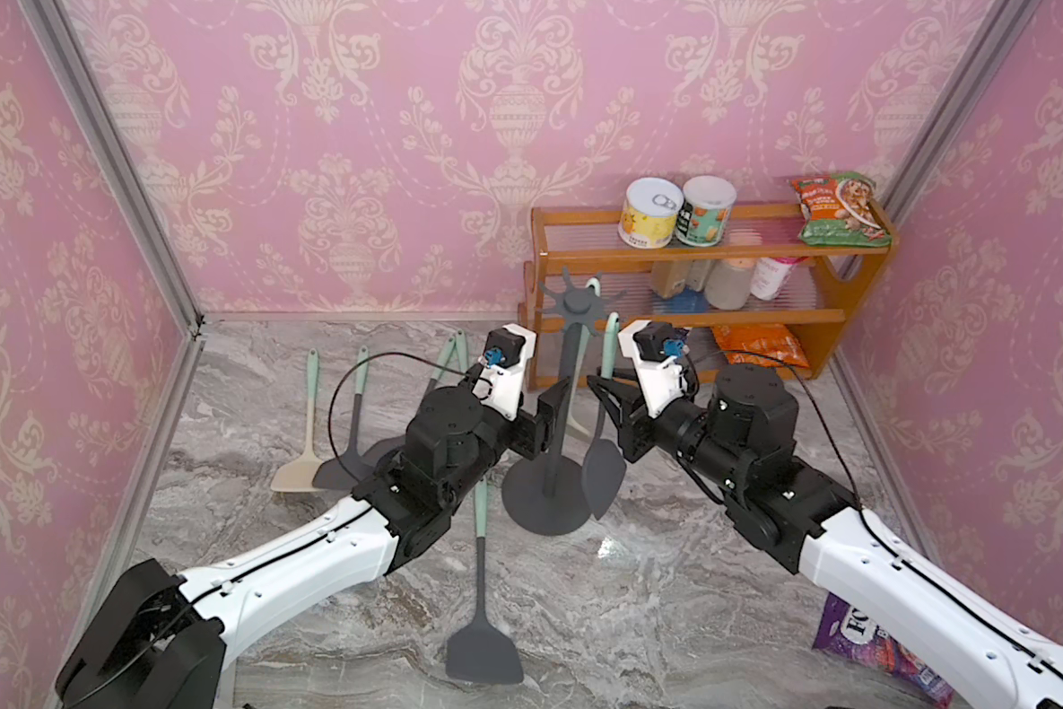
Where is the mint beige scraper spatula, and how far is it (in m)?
(306, 469), 0.997 m
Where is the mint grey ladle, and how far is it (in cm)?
(603, 470), 82.5 cm
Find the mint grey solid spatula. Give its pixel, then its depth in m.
(485, 652), 0.847 m
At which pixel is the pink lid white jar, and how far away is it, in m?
(729, 282), 1.010 m
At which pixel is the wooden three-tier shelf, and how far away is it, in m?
(739, 285), 1.011 m
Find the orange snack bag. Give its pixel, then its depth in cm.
(750, 343), 112.5 cm
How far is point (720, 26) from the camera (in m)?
0.86
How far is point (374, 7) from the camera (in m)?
0.84
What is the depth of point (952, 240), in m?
0.96
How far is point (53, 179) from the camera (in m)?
0.87
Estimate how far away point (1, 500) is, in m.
0.78
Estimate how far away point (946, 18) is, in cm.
85.1
